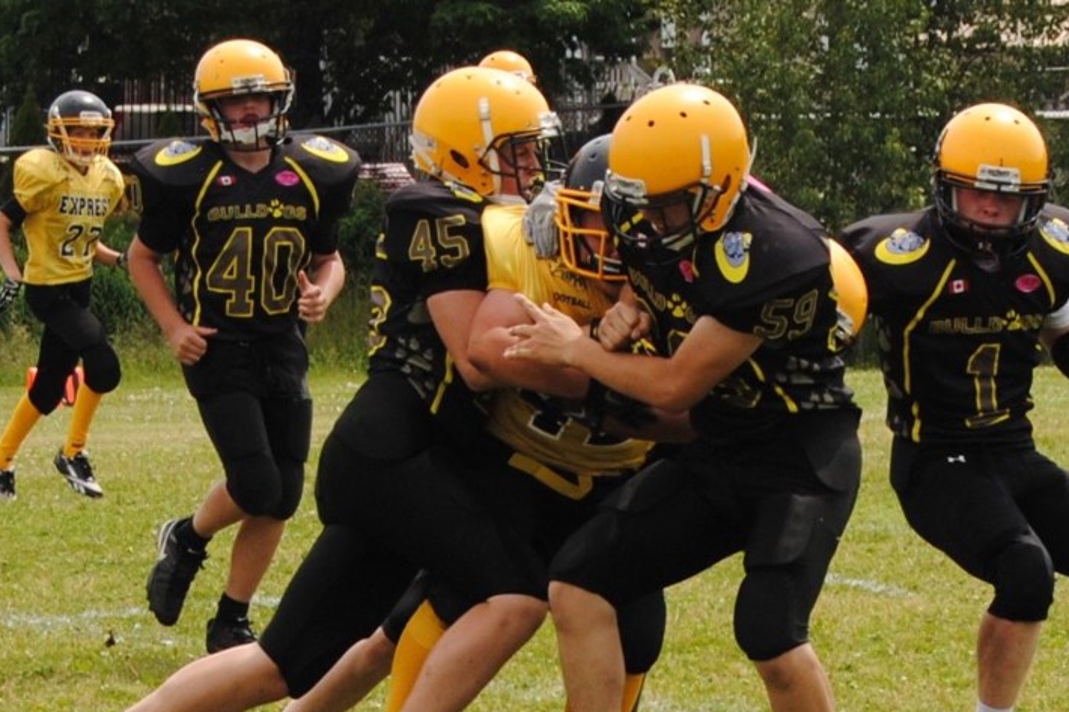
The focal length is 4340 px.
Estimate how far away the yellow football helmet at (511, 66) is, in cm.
1283.5
